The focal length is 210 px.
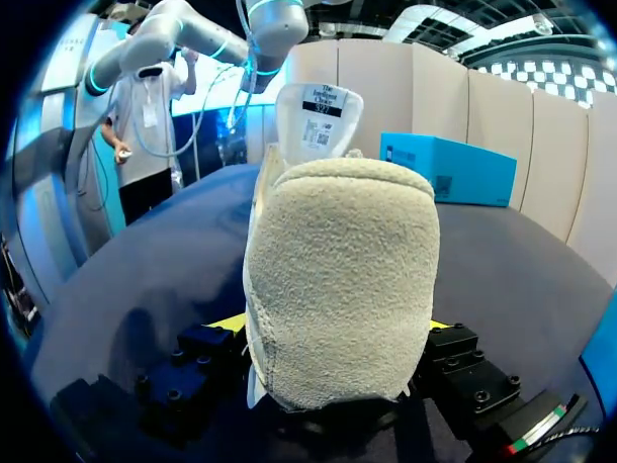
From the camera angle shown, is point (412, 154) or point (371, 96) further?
point (371, 96)

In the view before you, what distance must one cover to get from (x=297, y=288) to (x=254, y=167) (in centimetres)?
84.8

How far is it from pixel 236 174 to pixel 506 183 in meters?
0.84

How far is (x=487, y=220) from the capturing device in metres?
0.31

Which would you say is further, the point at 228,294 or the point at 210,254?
the point at 210,254

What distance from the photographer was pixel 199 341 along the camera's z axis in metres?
0.07

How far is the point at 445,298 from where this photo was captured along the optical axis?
0.16 metres

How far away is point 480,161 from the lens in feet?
1.13

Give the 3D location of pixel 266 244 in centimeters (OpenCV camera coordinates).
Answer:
(-1.3, 0.4, 6.5)

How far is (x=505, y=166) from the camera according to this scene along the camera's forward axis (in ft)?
1.12

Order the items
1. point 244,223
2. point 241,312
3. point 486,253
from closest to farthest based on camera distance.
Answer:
point 241,312 < point 486,253 < point 244,223

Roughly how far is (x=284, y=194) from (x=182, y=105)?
1.99m

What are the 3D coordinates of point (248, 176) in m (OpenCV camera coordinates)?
(-0.199, -0.180, 0.663)

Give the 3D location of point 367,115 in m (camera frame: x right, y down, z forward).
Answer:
(0.498, -1.026, 1.628)

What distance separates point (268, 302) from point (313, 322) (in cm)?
1.5

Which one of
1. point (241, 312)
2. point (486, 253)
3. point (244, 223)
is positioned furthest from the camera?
point (244, 223)

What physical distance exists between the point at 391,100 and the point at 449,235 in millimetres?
1762

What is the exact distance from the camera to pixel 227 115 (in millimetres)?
1779

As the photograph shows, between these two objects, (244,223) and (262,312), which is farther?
(244,223)

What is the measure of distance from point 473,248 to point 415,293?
0.26m

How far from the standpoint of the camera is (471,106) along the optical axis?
1.44 metres

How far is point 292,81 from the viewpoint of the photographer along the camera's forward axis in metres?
1.66

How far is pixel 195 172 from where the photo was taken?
186.0cm
